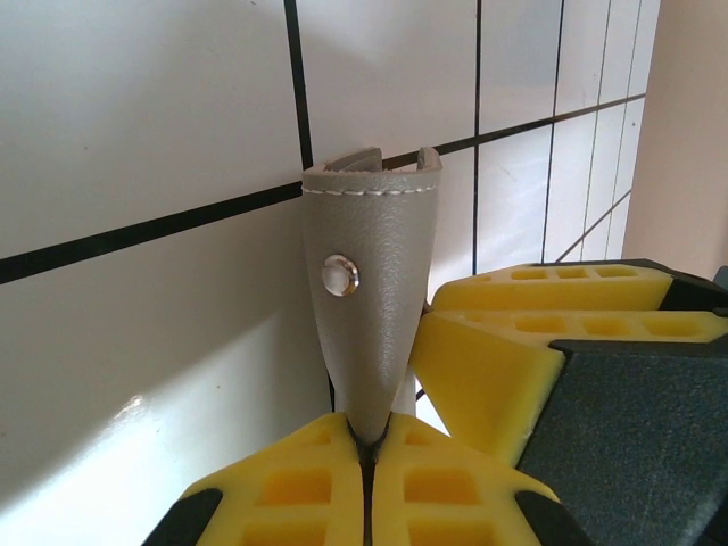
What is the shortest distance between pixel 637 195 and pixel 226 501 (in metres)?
0.611

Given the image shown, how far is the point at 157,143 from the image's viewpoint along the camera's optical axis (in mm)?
88

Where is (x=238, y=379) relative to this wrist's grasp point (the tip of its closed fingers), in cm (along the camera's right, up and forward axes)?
(-3.3, 0.8, 2.1)

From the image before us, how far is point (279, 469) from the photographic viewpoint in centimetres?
7.0

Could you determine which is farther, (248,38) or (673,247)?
(673,247)

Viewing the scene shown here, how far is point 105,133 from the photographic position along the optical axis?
0.080 metres

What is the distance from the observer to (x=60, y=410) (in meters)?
0.083

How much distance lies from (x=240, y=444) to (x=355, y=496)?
6.7cm

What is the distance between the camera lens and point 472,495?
6.5cm

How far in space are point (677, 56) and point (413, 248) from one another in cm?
57.4

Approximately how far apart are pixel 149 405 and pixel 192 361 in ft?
0.042

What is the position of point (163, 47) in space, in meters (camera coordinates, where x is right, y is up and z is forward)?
(-0.038, 0.044, 0.086)

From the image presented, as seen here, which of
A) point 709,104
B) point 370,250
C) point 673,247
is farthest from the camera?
point 673,247

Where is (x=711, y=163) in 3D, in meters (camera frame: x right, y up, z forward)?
(0.389, 0.125, 0.495)

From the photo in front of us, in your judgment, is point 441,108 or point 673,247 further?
point 673,247

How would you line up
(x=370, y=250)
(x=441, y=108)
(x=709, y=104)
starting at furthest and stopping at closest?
1. (x=709, y=104)
2. (x=441, y=108)
3. (x=370, y=250)

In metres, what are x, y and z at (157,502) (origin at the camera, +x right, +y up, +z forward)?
(-0.047, -0.052, 0.103)

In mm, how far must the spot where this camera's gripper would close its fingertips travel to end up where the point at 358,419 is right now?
16

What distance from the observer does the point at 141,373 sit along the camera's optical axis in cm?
9.4

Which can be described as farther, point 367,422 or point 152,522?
point 152,522

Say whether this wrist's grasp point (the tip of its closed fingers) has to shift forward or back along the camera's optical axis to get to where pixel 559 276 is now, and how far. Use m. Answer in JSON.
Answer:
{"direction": "forward", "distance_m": 0.037}

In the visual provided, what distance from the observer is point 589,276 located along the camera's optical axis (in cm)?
12.5

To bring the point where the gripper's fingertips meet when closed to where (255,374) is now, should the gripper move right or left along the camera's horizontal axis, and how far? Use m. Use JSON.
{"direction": "left", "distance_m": 0.030}

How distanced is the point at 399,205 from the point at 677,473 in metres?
0.071

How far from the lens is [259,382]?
0.121m

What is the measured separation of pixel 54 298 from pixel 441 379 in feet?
0.264

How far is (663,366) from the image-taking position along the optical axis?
77 millimetres
